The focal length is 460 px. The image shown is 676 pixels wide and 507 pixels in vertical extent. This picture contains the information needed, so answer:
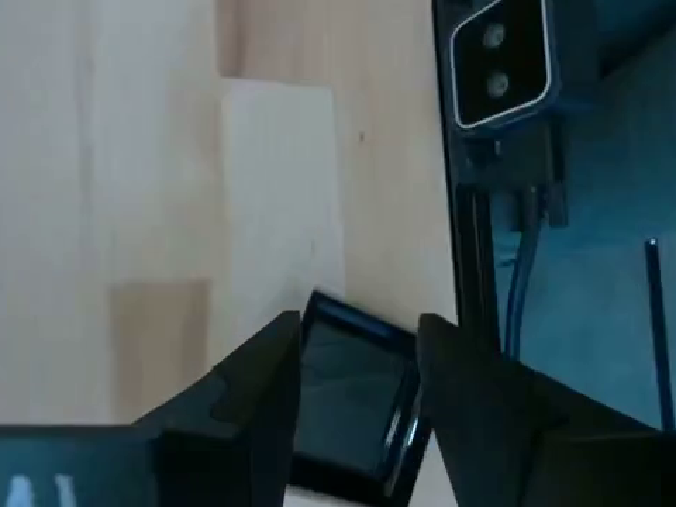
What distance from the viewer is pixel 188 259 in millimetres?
146

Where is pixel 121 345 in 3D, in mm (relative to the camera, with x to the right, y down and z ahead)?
(-66, 28, 137)

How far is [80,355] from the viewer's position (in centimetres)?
13.2

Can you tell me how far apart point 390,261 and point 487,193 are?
0.162ft

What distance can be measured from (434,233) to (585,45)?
8.1 centimetres

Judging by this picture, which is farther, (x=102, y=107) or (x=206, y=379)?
(x=102, y=107)

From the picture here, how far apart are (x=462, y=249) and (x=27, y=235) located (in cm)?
15.3

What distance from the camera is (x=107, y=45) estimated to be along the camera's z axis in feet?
0.462

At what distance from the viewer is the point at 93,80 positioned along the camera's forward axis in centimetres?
13.9

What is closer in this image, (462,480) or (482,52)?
(462,480)

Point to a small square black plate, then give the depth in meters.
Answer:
(348,421), 0.163 meters

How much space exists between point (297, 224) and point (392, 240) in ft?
0.127

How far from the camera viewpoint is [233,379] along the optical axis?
6.8 cm

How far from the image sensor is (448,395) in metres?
0.086

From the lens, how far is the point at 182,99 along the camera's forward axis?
0.149 m

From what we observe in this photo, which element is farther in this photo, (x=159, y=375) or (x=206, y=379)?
(x=159, y=375)

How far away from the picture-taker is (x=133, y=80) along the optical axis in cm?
14.3

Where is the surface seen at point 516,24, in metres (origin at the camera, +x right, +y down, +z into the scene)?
(0.061, -0.079, 0.158)
